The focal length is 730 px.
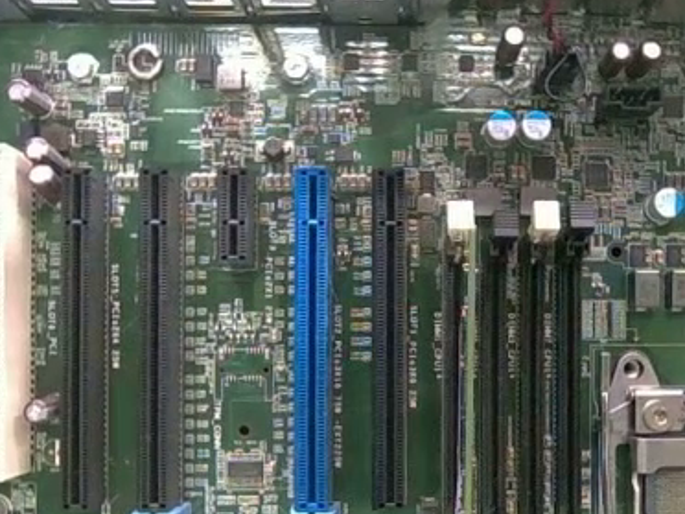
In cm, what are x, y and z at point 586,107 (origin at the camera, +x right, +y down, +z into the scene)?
(6.8, -4.2, 20.1)

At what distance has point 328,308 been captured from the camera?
0.640 feet

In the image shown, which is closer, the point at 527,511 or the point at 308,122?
the point at 527,511

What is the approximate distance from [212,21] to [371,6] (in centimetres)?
4.5

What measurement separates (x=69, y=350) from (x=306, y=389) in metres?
0.064

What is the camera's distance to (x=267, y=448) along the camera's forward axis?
19.7cm

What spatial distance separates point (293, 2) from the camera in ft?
0.659

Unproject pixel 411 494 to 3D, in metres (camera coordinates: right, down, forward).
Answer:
(0.019, 0.065, 0.192)

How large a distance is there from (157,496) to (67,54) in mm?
123

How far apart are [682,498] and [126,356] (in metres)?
0.157

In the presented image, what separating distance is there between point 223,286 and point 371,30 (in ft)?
0.268

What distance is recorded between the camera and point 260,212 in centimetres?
20.5

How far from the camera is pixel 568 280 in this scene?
19.3 centimetres

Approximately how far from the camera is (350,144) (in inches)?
8.08

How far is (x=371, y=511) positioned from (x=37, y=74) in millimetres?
150

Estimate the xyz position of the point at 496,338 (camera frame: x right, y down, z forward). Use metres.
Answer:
(0.042, 0.022, 0.194)

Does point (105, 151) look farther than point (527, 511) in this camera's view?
Yes

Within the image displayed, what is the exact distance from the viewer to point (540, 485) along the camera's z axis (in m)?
0.188

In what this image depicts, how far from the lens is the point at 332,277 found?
0.201 meters

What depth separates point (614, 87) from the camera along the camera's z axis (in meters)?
0.196
